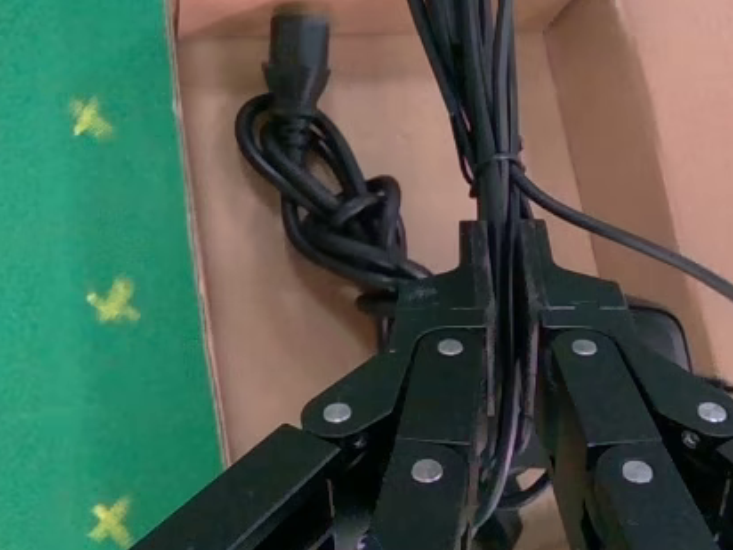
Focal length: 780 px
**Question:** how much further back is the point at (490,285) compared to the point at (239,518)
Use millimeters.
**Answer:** 47 mm

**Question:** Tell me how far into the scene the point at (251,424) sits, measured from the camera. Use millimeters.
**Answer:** 301 mm

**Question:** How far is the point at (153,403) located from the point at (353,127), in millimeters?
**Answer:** 136 mm

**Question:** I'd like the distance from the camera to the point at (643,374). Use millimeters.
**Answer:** 106 mm

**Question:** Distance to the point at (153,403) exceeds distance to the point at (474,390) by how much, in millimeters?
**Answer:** 188 mm

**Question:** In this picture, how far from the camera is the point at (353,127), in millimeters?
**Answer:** 333 mm

